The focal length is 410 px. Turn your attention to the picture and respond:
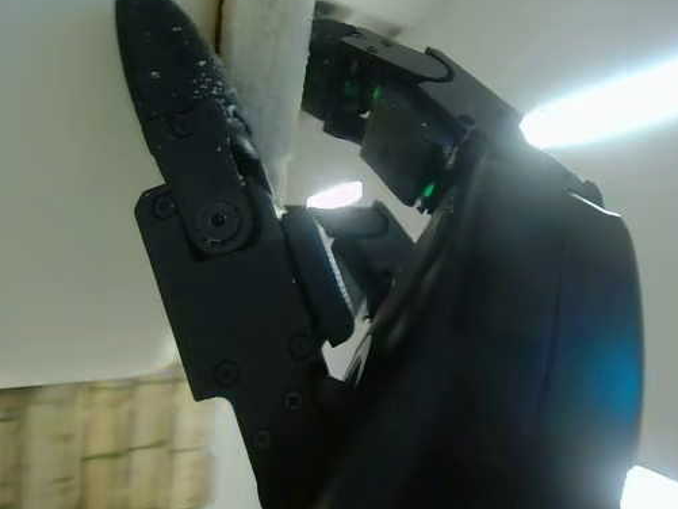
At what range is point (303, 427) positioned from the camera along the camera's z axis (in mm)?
71

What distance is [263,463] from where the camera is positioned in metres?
0.071

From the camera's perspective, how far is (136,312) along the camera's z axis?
0.134 metres

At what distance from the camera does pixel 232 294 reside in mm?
74

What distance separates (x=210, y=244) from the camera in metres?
0.075

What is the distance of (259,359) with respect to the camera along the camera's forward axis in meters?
0.073

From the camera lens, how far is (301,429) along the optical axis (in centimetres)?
7.1

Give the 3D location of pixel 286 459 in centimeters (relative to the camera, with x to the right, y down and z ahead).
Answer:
(-0.9, 3.5, 7.0)

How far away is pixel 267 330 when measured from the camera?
0.074 m

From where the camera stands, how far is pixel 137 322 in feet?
0.445
